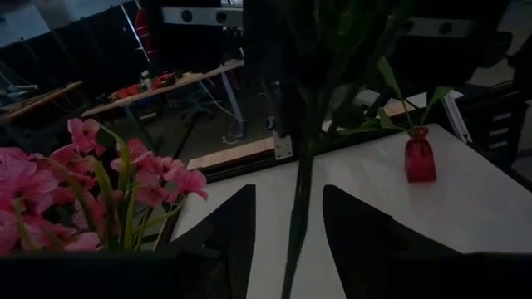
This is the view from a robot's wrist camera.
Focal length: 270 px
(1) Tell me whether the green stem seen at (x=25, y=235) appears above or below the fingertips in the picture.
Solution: below
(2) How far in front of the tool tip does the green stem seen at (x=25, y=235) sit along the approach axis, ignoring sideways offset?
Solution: roughly 42 millimetres
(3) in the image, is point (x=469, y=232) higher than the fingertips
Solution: no
